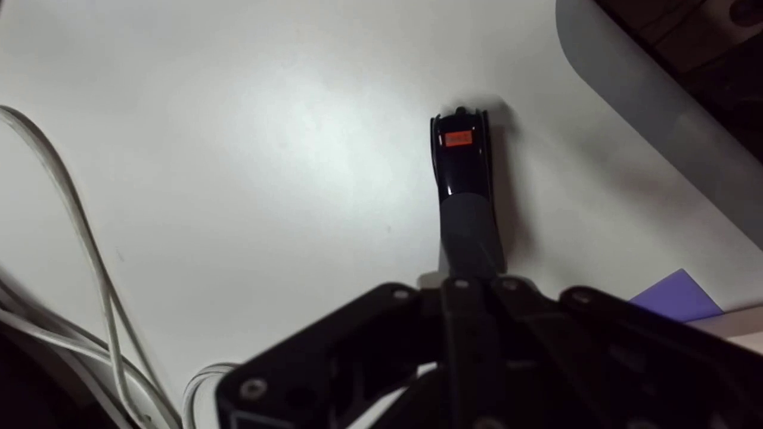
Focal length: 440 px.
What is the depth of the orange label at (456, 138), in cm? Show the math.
Physical size ≈ 1.7 cm
Opposite edges: (443, 140), (473, 137)
Size in pixels = √((473 - 443)² + (140 - 137)²) = 30 px
Depth = focal length × physical size / size in pixels = 440 × 1.7 / 30 = 24.9 cm
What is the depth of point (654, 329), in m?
0.107
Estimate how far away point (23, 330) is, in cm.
42.7
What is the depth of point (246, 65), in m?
0.312
